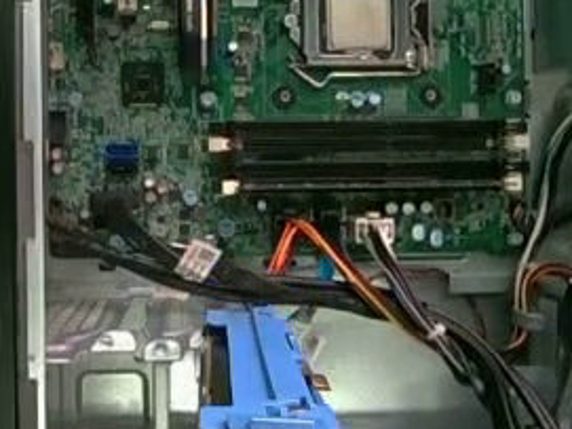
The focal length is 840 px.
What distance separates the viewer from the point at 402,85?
431mm

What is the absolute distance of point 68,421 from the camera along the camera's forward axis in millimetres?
428

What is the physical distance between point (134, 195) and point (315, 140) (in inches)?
3.70

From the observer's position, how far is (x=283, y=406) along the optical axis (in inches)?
5.85

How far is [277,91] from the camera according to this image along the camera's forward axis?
42.2 cm

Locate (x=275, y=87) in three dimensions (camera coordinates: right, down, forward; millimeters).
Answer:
(-6, -64, 422)

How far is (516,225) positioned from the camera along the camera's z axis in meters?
0.437

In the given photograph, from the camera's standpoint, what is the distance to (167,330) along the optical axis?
31.1cm

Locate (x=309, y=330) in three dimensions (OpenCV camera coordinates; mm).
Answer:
(10, 54, 393)

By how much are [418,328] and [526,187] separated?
0.365ft

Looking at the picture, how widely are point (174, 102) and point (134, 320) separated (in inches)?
4.97

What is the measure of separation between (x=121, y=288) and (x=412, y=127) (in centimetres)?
16.9

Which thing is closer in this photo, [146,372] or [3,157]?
[3,157]

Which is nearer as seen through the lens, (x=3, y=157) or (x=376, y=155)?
(x=3, y=157)

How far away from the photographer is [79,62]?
0.408 metres

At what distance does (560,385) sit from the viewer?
37.4 cm

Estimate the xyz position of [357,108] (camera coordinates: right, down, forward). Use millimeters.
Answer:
(36, -54, 428)

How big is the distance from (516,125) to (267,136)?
0.127m

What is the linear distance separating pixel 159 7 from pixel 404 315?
0.191 meters

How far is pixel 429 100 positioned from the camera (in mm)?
433
